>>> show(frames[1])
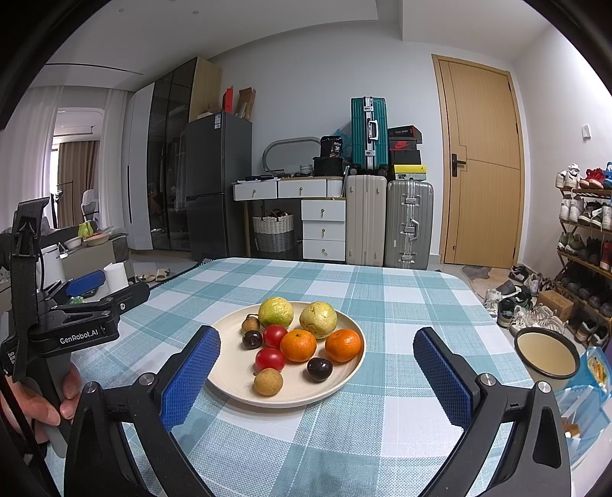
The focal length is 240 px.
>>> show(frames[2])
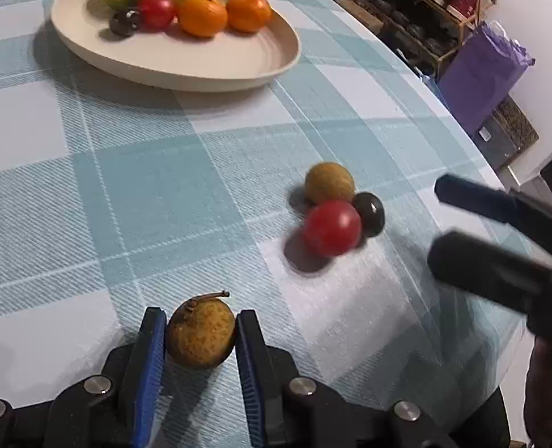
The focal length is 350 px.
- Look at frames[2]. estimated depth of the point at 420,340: 0.185 metres.
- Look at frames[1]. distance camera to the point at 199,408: 0.180 metres.
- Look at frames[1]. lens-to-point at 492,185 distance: 1.706 metres.
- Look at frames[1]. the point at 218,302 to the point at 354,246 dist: 1.453 metres.
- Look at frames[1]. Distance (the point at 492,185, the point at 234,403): 2.492 metres.
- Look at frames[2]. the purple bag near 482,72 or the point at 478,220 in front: The point at 478,220.
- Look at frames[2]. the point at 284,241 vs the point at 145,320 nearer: The point at 145,320.
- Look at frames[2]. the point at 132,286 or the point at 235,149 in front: The point at 132,286.
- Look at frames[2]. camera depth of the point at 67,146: 0.157 metres.
